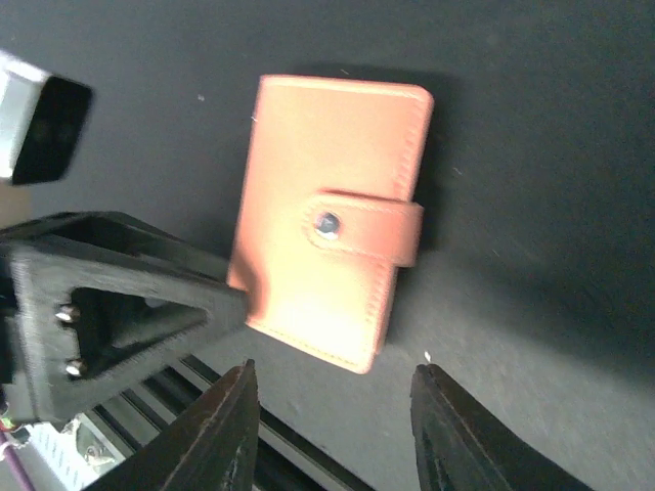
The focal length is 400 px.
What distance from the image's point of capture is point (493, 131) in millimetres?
140

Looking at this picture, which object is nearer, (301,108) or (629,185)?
(629,185)

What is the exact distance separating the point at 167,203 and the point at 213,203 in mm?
39

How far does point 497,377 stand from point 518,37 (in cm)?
11.9

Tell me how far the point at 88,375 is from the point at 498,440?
0.484ft

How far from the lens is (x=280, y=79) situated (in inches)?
6.53

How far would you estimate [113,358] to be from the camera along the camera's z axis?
158mm

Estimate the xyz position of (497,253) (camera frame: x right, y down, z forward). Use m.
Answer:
(0.062, 0.002, 0.141)

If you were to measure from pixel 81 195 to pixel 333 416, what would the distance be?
0.772ft

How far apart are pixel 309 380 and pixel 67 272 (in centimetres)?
11.0

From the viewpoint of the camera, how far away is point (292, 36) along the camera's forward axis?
0.183 meters

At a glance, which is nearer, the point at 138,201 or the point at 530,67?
the point at 530,67

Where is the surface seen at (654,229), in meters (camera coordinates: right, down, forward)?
(0.099, -0.005, 0.118)

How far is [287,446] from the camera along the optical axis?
7.70 inches

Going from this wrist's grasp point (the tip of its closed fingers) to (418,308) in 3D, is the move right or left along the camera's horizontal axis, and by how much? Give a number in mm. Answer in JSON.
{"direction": "right", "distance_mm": 34}

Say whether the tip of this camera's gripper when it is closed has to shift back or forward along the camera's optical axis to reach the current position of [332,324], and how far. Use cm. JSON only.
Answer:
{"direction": "forward", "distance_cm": 6.0}

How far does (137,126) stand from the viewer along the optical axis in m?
0.247

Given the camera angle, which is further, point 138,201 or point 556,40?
point 138,201

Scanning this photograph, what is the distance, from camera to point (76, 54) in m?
0.279

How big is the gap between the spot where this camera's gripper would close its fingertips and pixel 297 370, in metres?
0.100

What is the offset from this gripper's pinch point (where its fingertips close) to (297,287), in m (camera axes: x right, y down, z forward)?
(-0.013, -0.017, 0.067)

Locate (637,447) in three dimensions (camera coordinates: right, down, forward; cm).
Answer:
(9.7, 6.2, 12.3)

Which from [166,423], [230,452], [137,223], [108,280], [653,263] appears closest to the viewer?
[230,452]

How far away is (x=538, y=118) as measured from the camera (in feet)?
0.434

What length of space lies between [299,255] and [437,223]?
0.055 meters

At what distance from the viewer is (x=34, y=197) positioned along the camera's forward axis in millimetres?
324

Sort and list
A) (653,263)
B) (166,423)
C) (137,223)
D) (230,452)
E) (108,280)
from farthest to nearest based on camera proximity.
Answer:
1. (166,423)
2. (137,223)
3. (108,280)
4. (653,263)
5. (230,452)
